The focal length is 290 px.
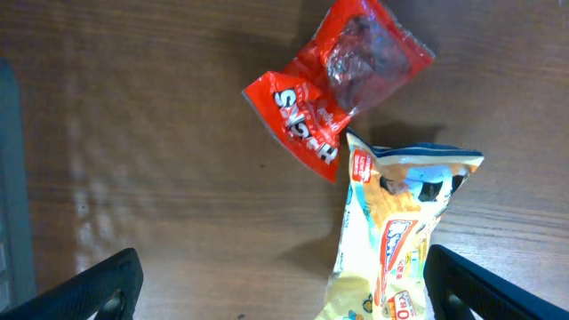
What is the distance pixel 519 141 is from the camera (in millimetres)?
300

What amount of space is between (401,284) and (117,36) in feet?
1.20

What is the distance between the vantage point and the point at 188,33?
26.9 centimetres

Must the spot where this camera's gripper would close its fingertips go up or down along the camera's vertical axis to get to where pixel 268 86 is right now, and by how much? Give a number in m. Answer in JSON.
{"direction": "up", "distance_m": 0.092}

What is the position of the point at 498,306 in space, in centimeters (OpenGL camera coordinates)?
(4.8, -3.3, -6.4)

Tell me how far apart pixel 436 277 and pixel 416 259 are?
0.746ft

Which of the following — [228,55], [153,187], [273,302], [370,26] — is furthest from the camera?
[273,302]

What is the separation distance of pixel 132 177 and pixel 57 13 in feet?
0.54

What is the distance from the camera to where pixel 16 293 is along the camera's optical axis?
288 millimetres

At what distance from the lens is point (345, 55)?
247mm

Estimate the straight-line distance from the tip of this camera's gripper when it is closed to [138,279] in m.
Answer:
0.05

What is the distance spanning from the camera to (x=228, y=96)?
0.924 ft

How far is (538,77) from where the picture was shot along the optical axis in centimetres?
28.8

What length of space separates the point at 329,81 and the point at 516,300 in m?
0.22

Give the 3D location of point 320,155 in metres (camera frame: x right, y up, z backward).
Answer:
(0.031, 0.005, -0.260)

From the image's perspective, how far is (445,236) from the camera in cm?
31.7

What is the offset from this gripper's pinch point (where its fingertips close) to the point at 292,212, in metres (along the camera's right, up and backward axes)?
(0.009, -0.020, -0.211)

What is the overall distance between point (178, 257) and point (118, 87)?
18.5cm

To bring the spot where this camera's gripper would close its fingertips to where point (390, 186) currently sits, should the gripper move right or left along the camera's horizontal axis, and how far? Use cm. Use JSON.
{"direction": "right", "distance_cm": 9.0}

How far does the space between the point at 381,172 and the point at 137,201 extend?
24.5 centimetres

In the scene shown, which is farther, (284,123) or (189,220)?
(189,220)

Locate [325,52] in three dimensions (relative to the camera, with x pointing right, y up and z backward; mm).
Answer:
(35, 93, -249)

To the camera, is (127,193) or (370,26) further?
(127,193)

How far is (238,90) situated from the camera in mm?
281

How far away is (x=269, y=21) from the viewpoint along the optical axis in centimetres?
27.0

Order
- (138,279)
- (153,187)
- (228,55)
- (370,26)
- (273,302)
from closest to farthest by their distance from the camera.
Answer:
(138,279) < (370,26) < (228,55) < (153,187) < (273,302)
